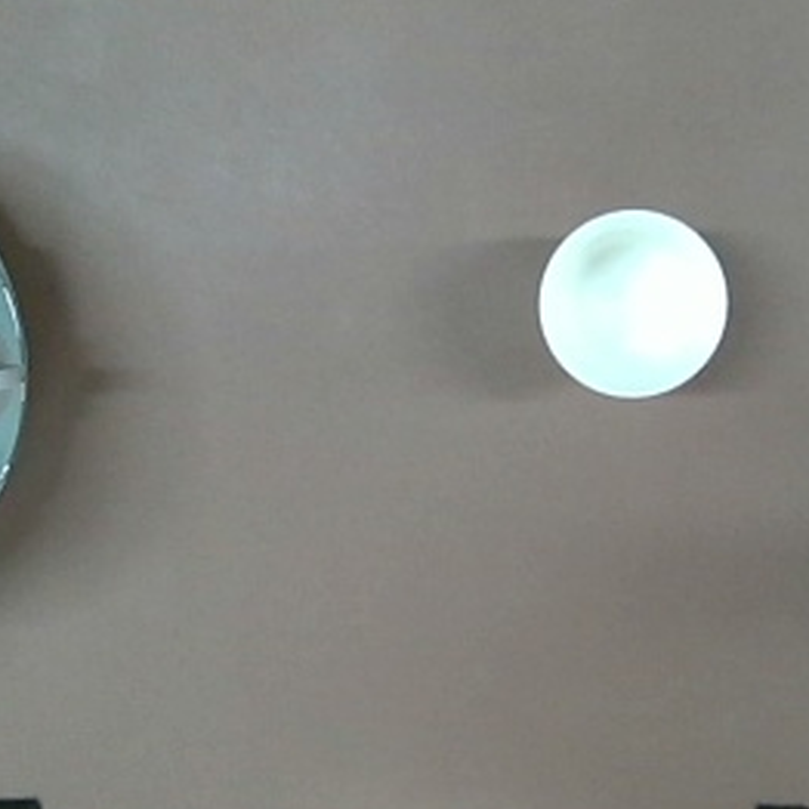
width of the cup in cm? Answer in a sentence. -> It's about 7.8 cm across.
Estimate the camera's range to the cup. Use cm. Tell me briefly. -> Maybe 52.4 cm.
